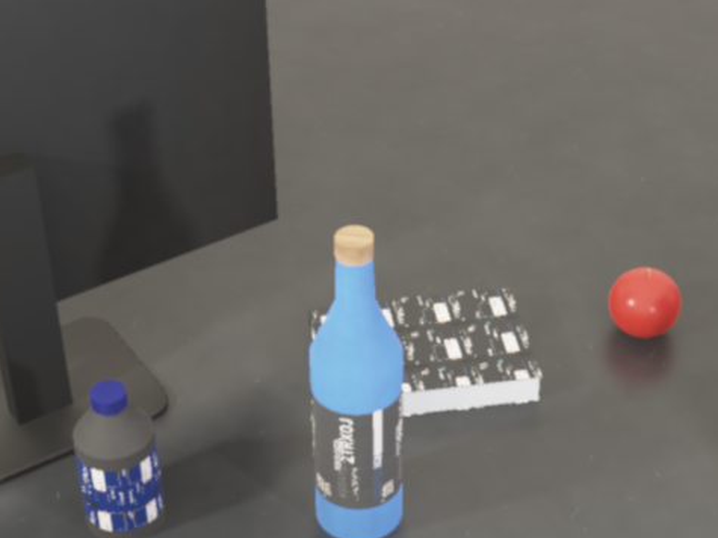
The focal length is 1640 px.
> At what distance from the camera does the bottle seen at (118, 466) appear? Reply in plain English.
1.37 metres or so.
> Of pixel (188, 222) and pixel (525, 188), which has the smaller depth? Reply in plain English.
Pixel (188, 222), by the look of it.
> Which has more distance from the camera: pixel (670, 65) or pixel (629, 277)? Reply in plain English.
Pixel (670, 65) is more distant.
